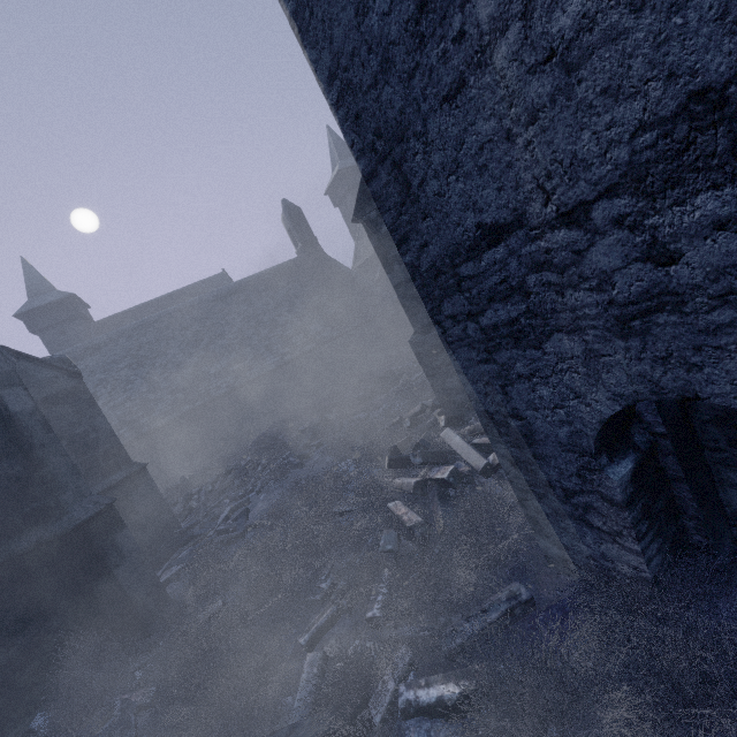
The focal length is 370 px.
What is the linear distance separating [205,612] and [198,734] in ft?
7.18

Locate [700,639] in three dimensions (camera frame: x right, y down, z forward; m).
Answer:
(2.02, 1.65, 2.24)

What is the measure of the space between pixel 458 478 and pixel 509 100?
439 cm

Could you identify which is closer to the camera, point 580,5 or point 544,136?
point 580,5

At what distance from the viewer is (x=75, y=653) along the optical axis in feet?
17.2

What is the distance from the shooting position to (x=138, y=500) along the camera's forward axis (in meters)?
8.46

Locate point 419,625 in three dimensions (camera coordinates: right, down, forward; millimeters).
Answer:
(495, 2487, 3561)

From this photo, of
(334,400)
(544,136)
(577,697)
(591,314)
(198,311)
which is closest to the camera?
(544,136)

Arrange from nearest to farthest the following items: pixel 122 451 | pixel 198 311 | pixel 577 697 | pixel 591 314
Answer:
pixel 591 314, pixel 577 697, pixel 122 451, pixel 198 311

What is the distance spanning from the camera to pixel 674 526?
280cm

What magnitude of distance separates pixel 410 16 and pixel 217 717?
584 cm

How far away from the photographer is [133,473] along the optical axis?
335 inches

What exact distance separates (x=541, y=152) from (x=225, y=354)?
2017 cm

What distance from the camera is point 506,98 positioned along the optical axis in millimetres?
1921

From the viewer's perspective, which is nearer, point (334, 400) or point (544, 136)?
point (544, 136)

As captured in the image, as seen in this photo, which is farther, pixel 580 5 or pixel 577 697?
pixel 577 697

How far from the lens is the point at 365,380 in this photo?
54.7 feet

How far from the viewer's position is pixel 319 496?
7.03 m

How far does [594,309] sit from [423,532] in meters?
3.64

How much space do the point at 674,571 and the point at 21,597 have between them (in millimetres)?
7601

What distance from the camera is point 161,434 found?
17156 millimetres

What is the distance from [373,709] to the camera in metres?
3.06

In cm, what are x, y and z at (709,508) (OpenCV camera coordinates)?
(257, 105, 277)
